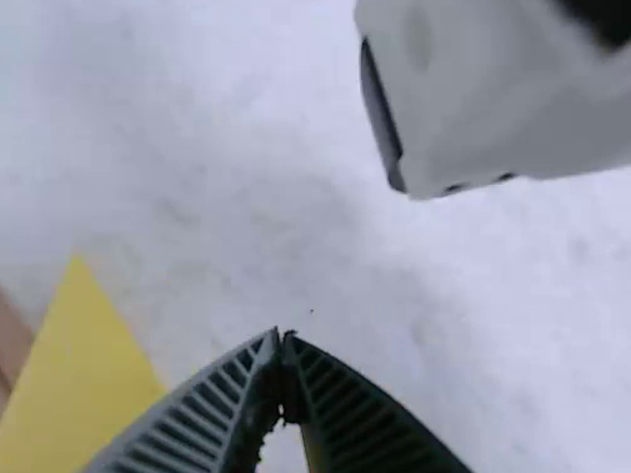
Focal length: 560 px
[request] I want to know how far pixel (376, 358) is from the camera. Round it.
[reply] Approximately 18cm.
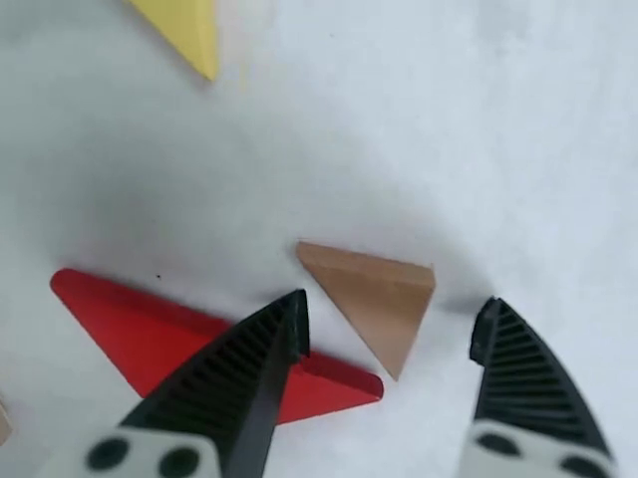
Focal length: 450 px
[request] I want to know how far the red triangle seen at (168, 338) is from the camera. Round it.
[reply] Approximately 12cm.
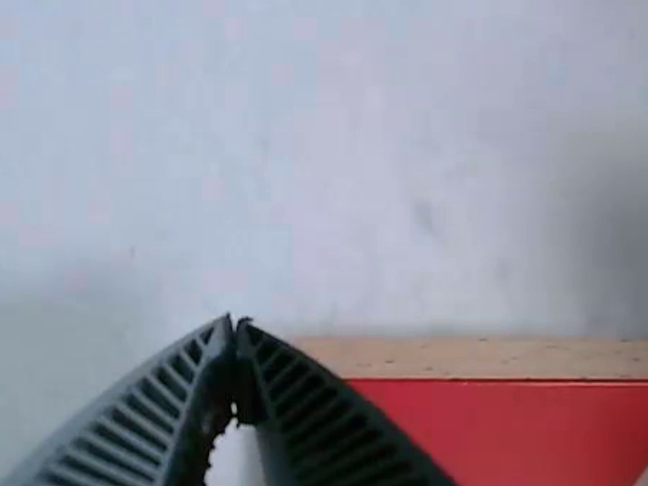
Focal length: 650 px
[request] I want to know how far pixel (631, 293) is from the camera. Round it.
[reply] Approximately 18cm.
